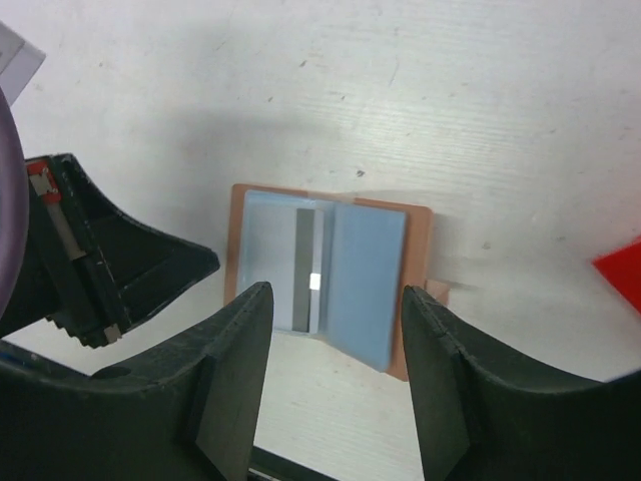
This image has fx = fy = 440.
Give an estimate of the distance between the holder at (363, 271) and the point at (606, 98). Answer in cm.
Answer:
I'd say 17.2 centimetres.
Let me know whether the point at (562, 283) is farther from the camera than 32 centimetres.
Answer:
nope
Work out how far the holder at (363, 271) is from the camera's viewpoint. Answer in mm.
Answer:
Estimated at 273 millimetres.
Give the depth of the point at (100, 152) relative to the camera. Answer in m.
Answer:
The depth is 0.373 metres.
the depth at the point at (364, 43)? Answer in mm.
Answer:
284 millimetres or so.
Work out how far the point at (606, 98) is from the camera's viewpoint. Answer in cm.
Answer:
It's about 23.6 centimetres away.
